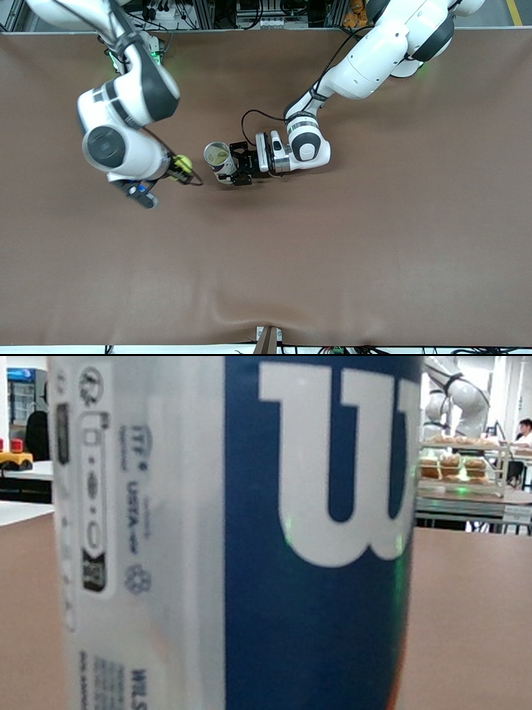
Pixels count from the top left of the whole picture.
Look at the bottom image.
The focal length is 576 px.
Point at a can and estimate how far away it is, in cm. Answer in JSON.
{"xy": [243, 562], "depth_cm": 8.8}
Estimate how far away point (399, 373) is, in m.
0.091
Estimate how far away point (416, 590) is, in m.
0.689
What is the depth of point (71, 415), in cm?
9.0
